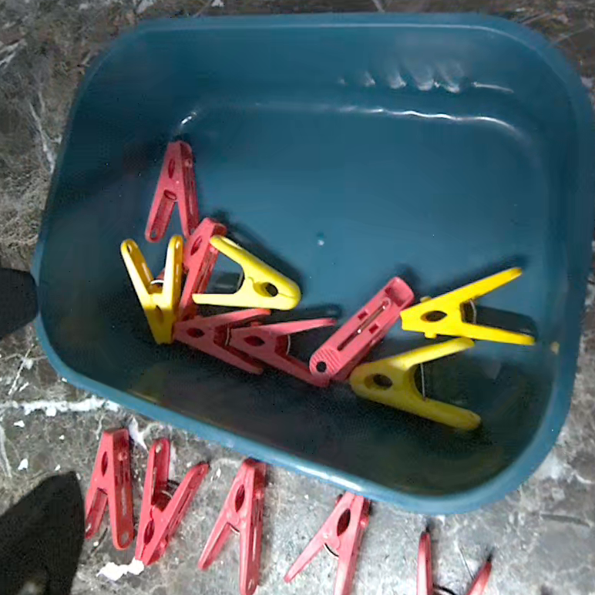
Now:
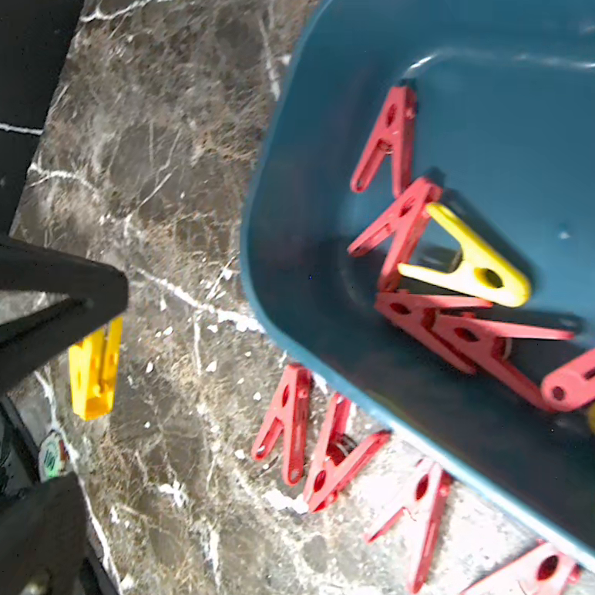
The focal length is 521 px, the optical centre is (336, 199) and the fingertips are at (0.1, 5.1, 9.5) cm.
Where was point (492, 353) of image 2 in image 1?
[275, 350]
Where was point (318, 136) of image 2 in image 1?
[100, 200]
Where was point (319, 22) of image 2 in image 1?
[87, 91]
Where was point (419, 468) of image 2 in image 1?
[235, 482]
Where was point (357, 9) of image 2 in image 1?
[121, 77]
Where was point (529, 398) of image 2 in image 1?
[306, 378]
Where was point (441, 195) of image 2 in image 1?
[226, 230]
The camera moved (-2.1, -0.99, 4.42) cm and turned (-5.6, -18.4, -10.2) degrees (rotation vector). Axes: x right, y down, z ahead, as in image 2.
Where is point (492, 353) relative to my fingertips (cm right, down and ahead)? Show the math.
Match in image 1: (275, 350)
Lens distortion: small
With the camera's turn undone = (275, 350) rotated by (5.6, 18.4, 10.2) degrees = (422, 299)
Disparity in x = 422 − 492 = -70 px
Pixels from centre = 422 − 336 = 86 px
Depth = (focal length × move right − pixels from centre × move ahead) ÷ disparity = (521 × (-2.1) − 86 × 4.42) ÷ (-70) = (-1094.1 − 380.12) ÷ (-70) = -1474.22 ÷ (-70) = 21.1 cm
Right of the camera ≈ 6.3 cm
Down from the camera ≈ 5.8 cm
Offset = (right, down, depth) − fingertips = (6.3, 5.8, 21.1) − (0.1, 5.1, 9.5) = (6.2, 0.7, 11.6) cm
Between the fingers? no
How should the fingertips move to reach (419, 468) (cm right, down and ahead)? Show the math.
Match in image 1: (235, 482)
Lens distortion: small
With the camera's turn undone = (235, 482) rotated by (5.6, 18.4, 10.2) degrees = (363, 407)
Disparity in y = 407 − 468 = -61 px
Pixels from centre = 407 − 199 = 208 px
Depth = (focal length × move down − pixels from centre × move ahead) ÷ disparity = (521 × (-0.99) − 208 × 4.42) ÷ (-61) = (-515.79 − 919.36) ÷ (-61) = -1435.15 ÷ (-61) = 23.5 cm
Right of the camera ≈ 3.8 cm
Down from the camera ≈ 11.4 cm
Offset = (right, down, depth) − fingertips = (3.8, 11.4, 23.5) − (0.1, 5.1, 9.5) = (3.7, 6.3, 14.0) cm
Between the fingers? no
